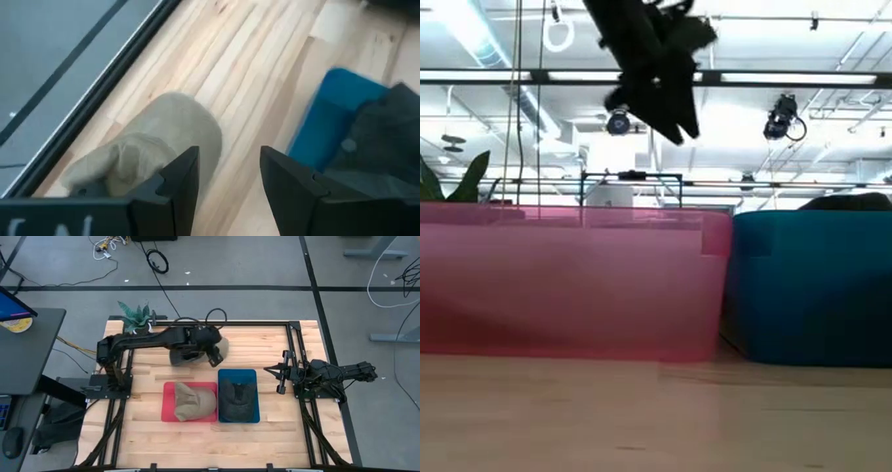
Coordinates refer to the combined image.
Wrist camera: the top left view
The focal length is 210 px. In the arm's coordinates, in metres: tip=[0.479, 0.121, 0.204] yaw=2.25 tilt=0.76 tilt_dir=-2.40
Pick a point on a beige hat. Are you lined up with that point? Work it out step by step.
Beige hat: at (161, 141)
Going straight down, the gripper lands at: (227, 191)
Gap right in the image ~ -0.083 m
Gap up in the image ~ 0.055 m
Image right, in the arm's axes = (cos(yaw), sin(yaw)) = (cos(2.25), sin(2.25)) = (-0.628, 0.778)
Image up, in the arm's axes = (-sin(yaw), cos(yaw)) = (-0.778, -0.628)
Move = gap right * image right + gap up * image up = -0.083 * (-0.628, 0.778) + 0.055 * (-0.778, -0.628) = (0.009, -0.099) m
Target = tip + move = (0.479, 0.121) + (0.009, -0.099) = (0.488, 0.022) m
Distance to move = sqrt(0.009**2 + (-0.099)**2) = 0.099 m
Lined up (within 0.02 m)? 0.099 >= 0.02, so no
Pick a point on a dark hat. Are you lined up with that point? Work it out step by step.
Dark hat: at (387, 138)
Going straight down, the gripper lands at: (227, 191)
Gap right in the image ~ 0.190 m
Gap up in the image ~ 0.052 m
Image right, in the arm's axes = (cos(yaw), sin(yaw)) = (cos(2.25), sin(2.25)) = (-0.628, 0.778)
Image up, in the arm's axes = (-sin(yaw), cos(yaw)) = (-0.778, -0.628)
Move = gap right * image right + gap up * image up = 0.190 * (-0.628, 0.778) + 0.052 * (-0.778, -0.628) = (-0.160, 0.115) m
Target = tip + move = (0.479, 0.121) + (-0.160, 0.115) = (0.319, 0.236) m
Distance to move = sqrt((-0.160)**2 + 0.115**2) = 0.197 m
Lined up (within 0.02 m)? 0.197 >= 0.02, so no
